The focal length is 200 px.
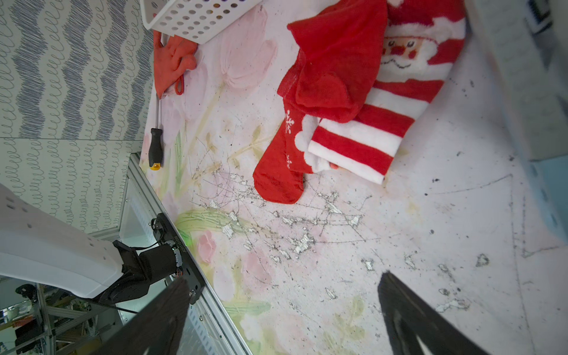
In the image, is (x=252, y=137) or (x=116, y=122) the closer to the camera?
(x=252, y=137)

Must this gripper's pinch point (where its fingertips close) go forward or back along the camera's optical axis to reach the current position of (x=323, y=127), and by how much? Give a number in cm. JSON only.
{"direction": "forward", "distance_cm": 10.0}

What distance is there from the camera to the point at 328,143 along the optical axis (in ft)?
0.632

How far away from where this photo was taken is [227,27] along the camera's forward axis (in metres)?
0.295

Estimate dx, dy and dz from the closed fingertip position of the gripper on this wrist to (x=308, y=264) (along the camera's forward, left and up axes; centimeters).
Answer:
(15.7, -3.4, -5.7)

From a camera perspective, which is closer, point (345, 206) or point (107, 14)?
point (345, 206)

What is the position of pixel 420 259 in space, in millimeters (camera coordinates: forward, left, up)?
(182, -128, -73)

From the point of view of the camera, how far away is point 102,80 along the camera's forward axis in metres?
0.424

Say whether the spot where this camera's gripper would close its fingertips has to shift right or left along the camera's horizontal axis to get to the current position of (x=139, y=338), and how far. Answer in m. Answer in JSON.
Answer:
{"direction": "left", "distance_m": 0.046}

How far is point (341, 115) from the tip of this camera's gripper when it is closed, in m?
0.132

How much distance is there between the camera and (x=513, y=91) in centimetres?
8.4

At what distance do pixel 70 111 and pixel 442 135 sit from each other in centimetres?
63.5

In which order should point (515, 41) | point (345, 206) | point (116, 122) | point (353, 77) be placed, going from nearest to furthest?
1. point (515, 41)
2. point (353, 77)
3. point (345, 206)
4. point (116, 122)

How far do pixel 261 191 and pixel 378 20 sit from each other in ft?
0.697

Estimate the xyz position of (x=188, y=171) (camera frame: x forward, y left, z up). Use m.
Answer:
(0.396, 0.186, 0.005)

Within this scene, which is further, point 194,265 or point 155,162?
point 155,162

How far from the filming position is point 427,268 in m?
0.179

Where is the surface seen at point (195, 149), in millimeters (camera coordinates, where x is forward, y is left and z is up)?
(374, 162, 42)

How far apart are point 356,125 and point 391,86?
39 mm

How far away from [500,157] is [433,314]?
0.480ft

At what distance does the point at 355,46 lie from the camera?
17.5 centimetres

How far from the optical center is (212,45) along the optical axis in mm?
319

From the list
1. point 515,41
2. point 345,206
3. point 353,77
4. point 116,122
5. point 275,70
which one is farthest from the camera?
point 116,122

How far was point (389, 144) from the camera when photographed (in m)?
0.158

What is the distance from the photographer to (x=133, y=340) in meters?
0.062

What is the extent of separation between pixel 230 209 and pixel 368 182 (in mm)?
222

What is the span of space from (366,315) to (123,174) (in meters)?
0.677
